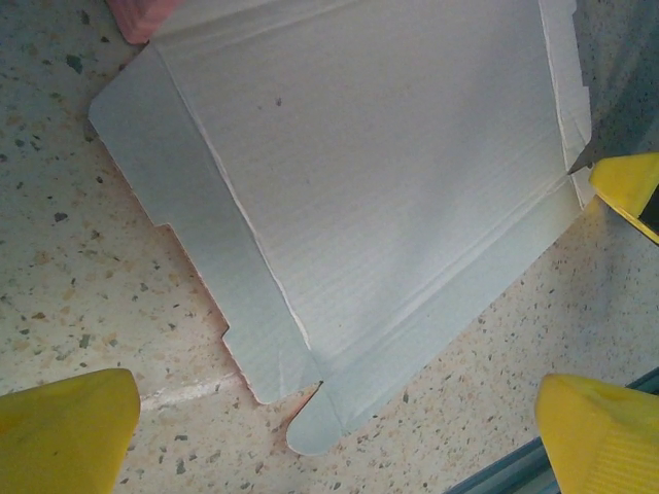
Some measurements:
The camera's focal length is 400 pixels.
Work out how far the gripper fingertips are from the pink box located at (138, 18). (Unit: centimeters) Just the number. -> 10.2
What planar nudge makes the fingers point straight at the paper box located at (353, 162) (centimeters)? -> right by 0.6, then up by 3.2
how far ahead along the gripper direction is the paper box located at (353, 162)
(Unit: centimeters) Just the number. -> 8.4
